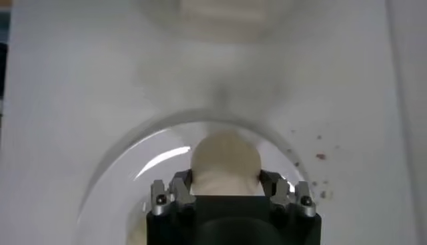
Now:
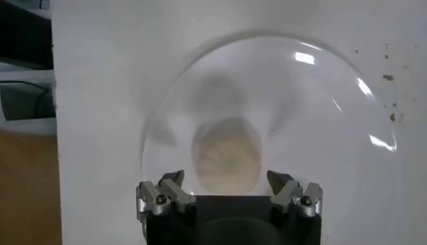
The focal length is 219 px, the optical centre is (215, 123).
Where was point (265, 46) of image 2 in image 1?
[207, 129]
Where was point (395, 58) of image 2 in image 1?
[327, 140]
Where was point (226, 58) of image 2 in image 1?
[173, 137]
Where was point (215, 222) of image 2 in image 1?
on the gripper
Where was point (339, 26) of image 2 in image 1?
[279, 110]
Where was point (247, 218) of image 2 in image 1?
on the gripper
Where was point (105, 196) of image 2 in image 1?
out of view
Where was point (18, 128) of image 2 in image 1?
out of view
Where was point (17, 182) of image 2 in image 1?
out of view
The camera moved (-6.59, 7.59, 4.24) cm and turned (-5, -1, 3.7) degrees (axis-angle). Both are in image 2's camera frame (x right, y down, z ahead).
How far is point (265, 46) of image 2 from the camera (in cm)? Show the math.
Same point in image 1: (207, 129)
Lens distortion: small
With the camera's turn undone = (207, 129) rotated by (5, 1, -3.7) degrees = (211, 110)
Shift in y = 110 - 46 = 64 px
Pixels from centre = 110 - 123 = -13 px
Depth = (focal length × move down - pixels from centre × move ahead) / shift = (219 × 7.59 - (-13) × 4.24) / 64 = (1662.21 - (-55.12)) / 64 = 1717.33 / 64 = 26.8 cm
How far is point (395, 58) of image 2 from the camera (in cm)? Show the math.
Same point in image 1: (327, 140)
Lens distortion: small
With the camera's turn undone = (327, 140) rotated by (5, 1, -3.7) degrees = (332, 113)
Shift in x = 332 - 395 = -63 px
Pixels from centre = 332 - 215 = 117 px
Depth = (focal length × move right - pixels from centre × move ahead) / shift = (219 × (-6.59) - 117 × 4.24) / (-63) = (-1443.21 - 496.08) / (-63) = -1939.29 / (-63) = 30.8 cm
